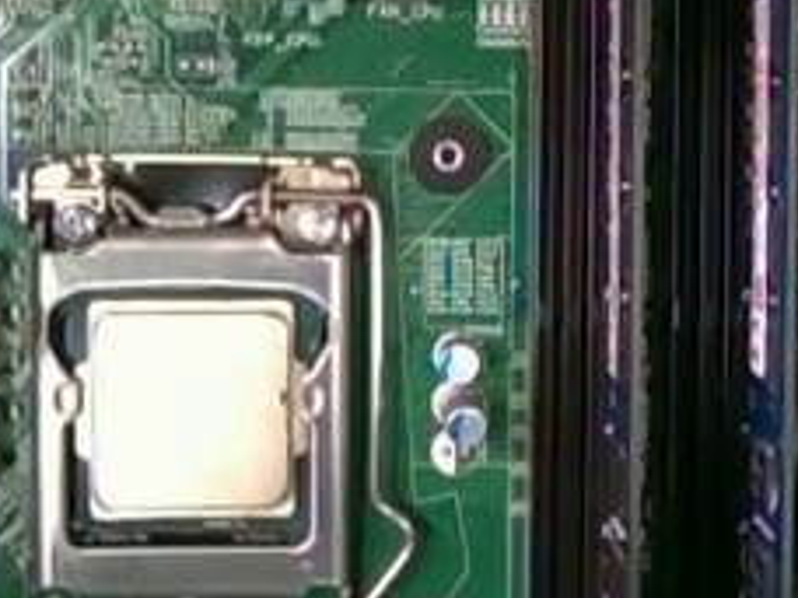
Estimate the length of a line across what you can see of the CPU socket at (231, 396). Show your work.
Physical span: about 5.0 cm
Opposite edges: (36, 396), (376, 396)
Apparent span = 376 - 36 = 340 px
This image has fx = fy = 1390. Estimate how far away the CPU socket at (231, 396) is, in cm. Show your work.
Depth = focal length * physical span / apparent span = 1390 * 5.0 / 340 = 20.4 cm
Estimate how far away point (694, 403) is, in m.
0.212
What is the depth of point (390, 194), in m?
0.214
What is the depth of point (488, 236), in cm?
21.5
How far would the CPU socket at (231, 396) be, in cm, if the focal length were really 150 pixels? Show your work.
Depth = focal length * physical span / apparent span = 150 * 5.0 / 340 = 2.2 cm
